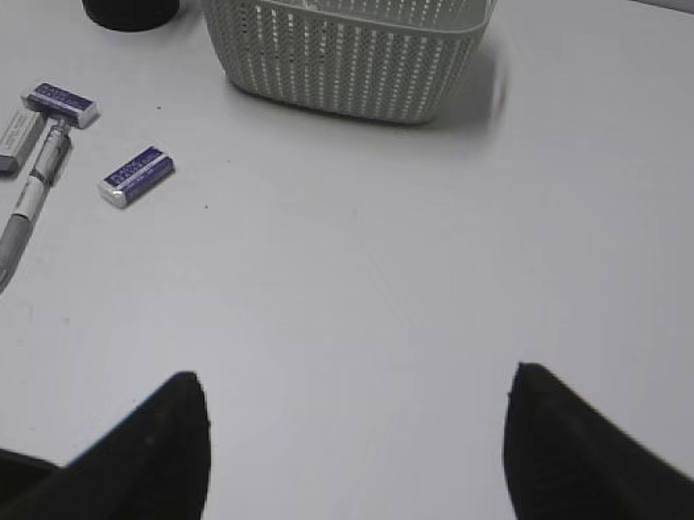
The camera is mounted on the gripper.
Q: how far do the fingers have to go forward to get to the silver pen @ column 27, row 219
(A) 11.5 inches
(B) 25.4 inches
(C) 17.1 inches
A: (A) 11.5 inches
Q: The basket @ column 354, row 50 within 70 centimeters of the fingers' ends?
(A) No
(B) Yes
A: (B) Yes
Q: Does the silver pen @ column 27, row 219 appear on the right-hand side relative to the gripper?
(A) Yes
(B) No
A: (B) No
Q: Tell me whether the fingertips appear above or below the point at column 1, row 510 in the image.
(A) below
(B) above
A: (B) above
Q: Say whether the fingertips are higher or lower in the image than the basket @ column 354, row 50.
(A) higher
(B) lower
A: (B) lower
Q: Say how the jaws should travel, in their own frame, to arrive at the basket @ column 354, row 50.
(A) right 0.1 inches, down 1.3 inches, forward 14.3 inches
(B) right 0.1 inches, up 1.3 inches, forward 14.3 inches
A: (B) right 0.1 inches, up 1.3 inches, forward 14.3 inches
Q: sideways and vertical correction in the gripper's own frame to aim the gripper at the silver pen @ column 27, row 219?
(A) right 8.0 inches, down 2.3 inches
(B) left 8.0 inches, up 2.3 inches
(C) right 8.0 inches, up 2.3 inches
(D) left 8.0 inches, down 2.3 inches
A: (D) left 8.0 inches, down 2.3 inches
